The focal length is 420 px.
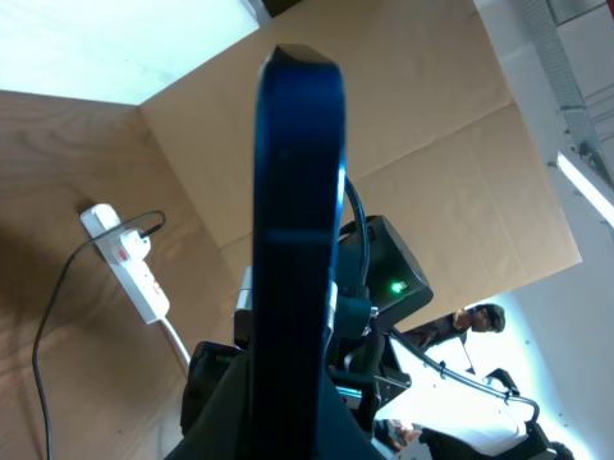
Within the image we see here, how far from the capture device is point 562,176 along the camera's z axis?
3.35 meters

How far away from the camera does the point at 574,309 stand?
11.733 ft

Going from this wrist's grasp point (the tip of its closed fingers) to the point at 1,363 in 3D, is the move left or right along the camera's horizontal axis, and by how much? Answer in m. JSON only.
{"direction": "left", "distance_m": 0.304}

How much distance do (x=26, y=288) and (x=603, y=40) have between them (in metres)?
3.28

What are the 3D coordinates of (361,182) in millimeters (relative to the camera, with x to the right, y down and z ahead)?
(123, -111, 973)

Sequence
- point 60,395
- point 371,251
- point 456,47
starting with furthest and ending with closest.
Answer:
point 456,47, point 60,395, point 371,251

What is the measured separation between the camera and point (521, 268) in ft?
3.26

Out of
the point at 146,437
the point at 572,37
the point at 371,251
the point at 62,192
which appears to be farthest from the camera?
the point at 572,37

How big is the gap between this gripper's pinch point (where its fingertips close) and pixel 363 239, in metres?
0.18

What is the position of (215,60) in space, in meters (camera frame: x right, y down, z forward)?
(-0.213, -0.393, 0.951)

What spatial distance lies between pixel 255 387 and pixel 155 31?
74.3 centimetres

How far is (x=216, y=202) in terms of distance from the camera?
3.406ft

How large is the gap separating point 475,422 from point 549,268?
734mm

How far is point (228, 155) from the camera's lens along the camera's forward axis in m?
1.00

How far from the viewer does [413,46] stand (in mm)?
888

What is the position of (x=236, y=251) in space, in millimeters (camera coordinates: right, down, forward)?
(-185, 54, 1069)

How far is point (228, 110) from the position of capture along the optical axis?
97.4cm

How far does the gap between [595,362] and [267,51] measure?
4.02 meters

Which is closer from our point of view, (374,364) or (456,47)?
(374,364)

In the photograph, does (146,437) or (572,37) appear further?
(572,37)

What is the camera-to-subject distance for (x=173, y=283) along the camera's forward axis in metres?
0.79

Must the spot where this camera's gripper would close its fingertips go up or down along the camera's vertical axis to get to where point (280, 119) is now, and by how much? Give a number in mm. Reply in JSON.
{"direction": "up", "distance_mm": 47}

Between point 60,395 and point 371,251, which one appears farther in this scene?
point 60,395

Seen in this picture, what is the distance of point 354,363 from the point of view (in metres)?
0.29

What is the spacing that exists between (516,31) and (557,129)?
798 mm

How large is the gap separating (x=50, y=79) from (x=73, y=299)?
359 mm

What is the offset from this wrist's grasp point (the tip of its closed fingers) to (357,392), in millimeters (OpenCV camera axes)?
(34, 53, 128)
